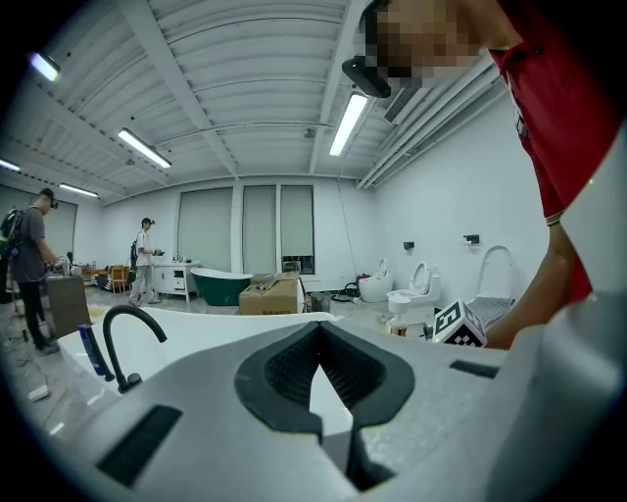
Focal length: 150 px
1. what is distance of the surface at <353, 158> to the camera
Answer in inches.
About 116.9 in.
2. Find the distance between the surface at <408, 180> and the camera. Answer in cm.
About 247.0 cm.
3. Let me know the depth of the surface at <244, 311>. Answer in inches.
About 68.5 in.
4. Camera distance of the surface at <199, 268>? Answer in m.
About 2.868 m.
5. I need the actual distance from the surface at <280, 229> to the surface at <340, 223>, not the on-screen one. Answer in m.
About 1.455 m.
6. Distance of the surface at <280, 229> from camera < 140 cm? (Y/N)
N.
